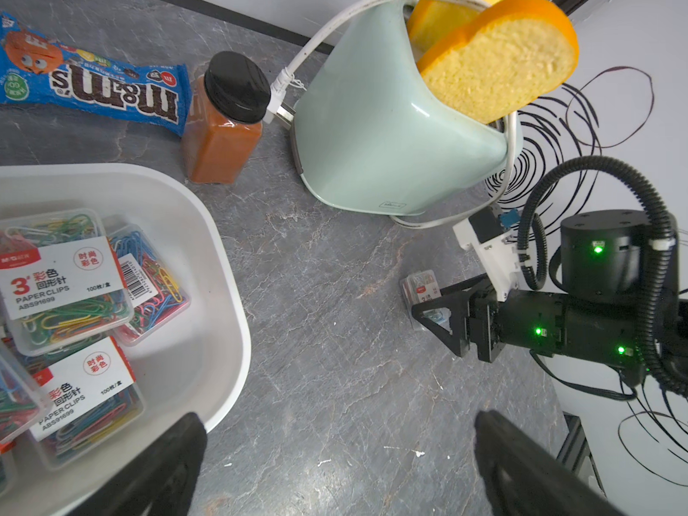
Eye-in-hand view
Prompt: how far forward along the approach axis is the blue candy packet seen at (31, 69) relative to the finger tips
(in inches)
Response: 6.9 inches

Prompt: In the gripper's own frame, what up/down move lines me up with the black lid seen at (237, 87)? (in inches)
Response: up 3.9 inches

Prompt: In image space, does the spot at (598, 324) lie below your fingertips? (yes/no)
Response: no

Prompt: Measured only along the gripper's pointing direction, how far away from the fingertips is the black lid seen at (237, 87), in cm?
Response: 15.9 centimeters

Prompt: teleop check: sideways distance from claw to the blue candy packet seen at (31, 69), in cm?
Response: left 21.6 centimeters

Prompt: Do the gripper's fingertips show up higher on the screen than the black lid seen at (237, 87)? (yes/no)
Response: no

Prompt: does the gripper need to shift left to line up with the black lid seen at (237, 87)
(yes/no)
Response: yes

